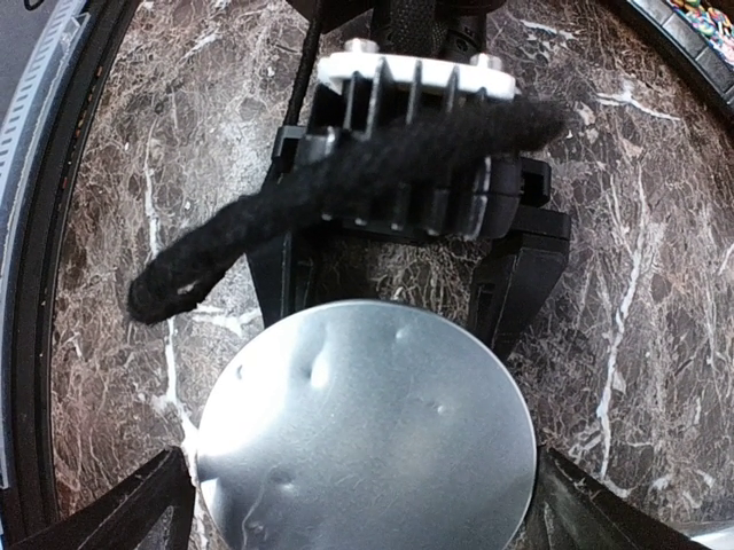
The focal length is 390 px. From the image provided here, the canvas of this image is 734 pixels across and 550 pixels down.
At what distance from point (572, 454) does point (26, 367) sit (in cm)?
33.9

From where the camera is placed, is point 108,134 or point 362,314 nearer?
point 362,314

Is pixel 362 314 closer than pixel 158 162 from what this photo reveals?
Yes

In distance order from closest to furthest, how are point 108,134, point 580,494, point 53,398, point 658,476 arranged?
point 580,494, point 658,476, point 53,398, point 108,134

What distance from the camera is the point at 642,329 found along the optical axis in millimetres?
174

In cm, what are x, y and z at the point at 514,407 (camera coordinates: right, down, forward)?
(3.8, 3.2, 8.5)

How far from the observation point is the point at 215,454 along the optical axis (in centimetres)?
8.7

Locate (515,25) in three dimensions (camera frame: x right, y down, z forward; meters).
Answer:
(0.106, -0.166, 0.210)

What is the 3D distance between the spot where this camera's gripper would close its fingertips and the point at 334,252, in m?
0.119

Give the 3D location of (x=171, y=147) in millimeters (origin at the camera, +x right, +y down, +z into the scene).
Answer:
(-113, -78, 213)

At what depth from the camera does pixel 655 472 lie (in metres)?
0.159

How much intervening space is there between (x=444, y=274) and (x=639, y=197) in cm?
13.0

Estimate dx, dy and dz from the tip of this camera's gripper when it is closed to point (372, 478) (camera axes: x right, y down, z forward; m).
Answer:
(0.003, -0.004, -0.010)

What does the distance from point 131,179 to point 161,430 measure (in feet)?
0.494

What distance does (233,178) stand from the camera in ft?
0.675

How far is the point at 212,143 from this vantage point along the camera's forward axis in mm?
211

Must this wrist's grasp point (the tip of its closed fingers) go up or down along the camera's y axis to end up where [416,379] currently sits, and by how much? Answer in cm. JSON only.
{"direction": "up", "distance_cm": 2.8}

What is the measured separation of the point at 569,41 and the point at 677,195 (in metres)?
0.123

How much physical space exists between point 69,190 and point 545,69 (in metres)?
0.323

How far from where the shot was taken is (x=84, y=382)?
0.194 m

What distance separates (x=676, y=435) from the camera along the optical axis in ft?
0.529

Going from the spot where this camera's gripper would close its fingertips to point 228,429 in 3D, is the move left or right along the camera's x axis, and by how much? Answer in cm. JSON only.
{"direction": "left", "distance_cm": 3.1}

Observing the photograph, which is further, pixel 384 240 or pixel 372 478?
pixel 384 240

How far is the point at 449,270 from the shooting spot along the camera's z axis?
188 millimetres

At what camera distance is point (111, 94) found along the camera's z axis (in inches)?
8.93

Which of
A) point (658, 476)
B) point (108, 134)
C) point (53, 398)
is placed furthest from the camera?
point (108, 134)

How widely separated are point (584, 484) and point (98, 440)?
0.800 feet
